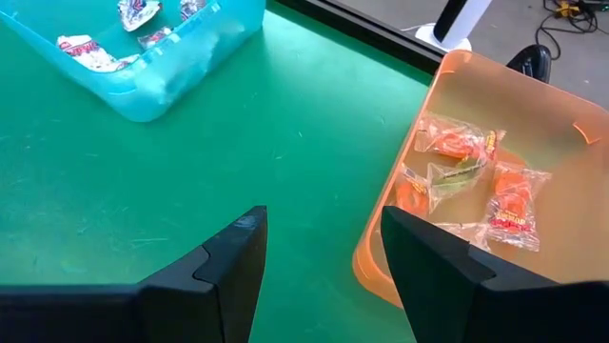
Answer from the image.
The orange bin at x=533, y=124 appears at a camera distance of 9.8 in.
I need to move sideways to line up with the orange bin at x=533, y=124, and the move is 6.9 in right.
